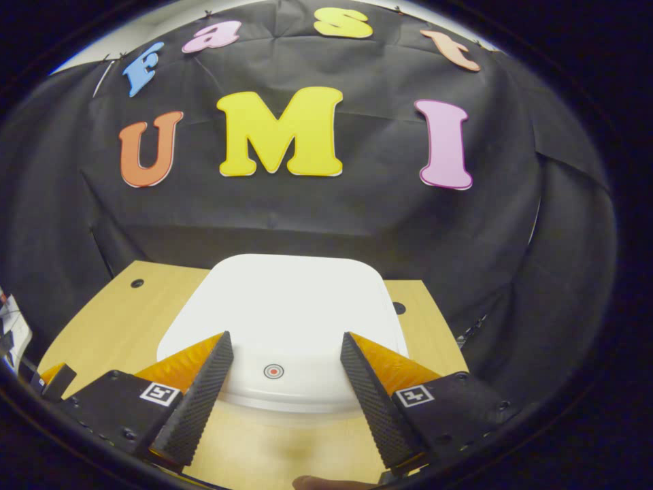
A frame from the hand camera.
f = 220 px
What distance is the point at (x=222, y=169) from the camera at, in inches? ~21.8 in
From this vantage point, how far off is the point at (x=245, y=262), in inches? ~10.2 in
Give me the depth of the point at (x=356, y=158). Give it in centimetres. ~54.3 cm
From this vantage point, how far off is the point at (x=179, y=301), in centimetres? ~52.0 cm
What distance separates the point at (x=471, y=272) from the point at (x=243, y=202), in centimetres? ~82.8 cm
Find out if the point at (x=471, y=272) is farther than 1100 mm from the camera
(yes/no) No
